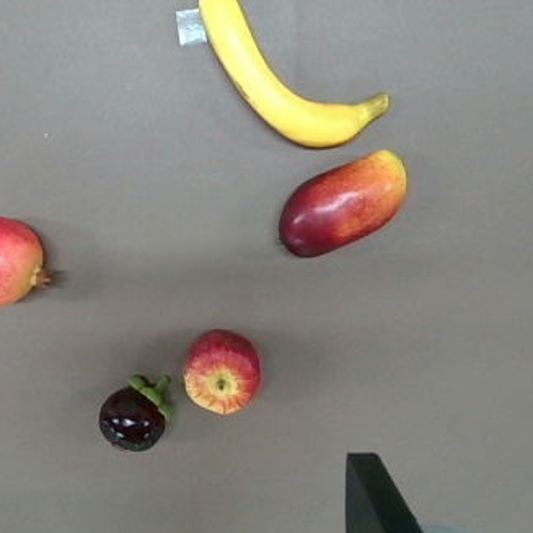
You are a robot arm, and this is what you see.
Question: A point further along the ray from the banana past the apple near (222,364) lies on which side of the apple, left or right?
Answer: Left

Question: A scanner reads this picture one horizontal line at a time, beginning with the top line. Which of the apple or the banana does it reach first?
Answer: The banana

Question: If the gripper sweeps from the far left of the camera view to the far right, does it pass the banana before or after passing its current position?
Answer: After

Question: A caption banner slides in from one edge of the photo. From which edge, top or bottom, must it come to cover the apple before the banana?
Answer: Bottom

